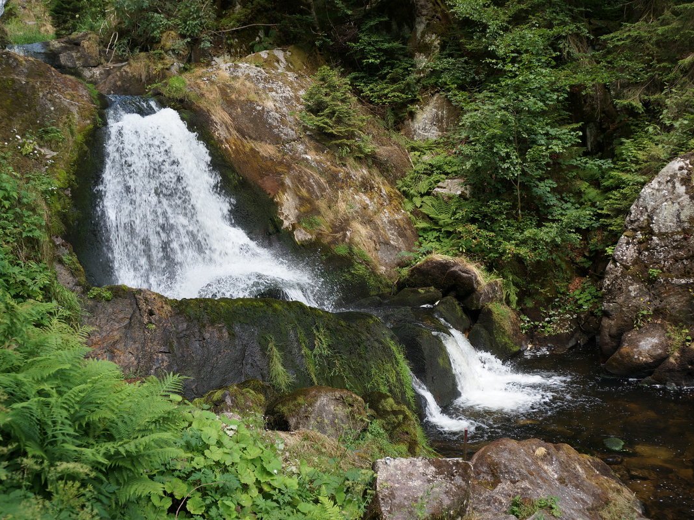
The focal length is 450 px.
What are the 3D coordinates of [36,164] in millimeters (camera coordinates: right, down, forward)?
(-5404, -1665, 7864)

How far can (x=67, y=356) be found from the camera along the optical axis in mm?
2569

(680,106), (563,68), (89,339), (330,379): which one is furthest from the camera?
(563,68)

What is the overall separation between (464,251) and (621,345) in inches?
153

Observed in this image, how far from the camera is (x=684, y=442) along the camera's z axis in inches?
250

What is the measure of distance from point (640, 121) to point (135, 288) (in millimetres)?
12136

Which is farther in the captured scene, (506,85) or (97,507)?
(506,85)

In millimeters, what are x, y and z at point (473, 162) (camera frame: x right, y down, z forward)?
(3100, -2382, 11100)

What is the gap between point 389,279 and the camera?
10922mm

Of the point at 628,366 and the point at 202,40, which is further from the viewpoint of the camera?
the point at 202,40

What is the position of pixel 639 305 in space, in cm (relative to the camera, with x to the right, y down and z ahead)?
(570, 90, 888)

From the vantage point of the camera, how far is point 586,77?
11.3 meters

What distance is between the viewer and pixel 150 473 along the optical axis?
255 centimetres

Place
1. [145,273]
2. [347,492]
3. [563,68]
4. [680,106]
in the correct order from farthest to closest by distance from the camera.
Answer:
[563,68] → [680,106] → [145,273] → [347,492]

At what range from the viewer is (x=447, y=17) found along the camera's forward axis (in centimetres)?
1473

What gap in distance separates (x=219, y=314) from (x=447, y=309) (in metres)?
5.01

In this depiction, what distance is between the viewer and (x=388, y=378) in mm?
7110

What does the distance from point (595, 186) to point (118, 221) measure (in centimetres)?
1107

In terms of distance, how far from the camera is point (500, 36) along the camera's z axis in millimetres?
12115

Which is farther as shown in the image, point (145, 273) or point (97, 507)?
point (145, 273)

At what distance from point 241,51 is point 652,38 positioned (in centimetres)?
1119

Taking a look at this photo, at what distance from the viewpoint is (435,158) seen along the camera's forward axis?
520 inches

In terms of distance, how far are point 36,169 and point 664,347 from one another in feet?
38.2
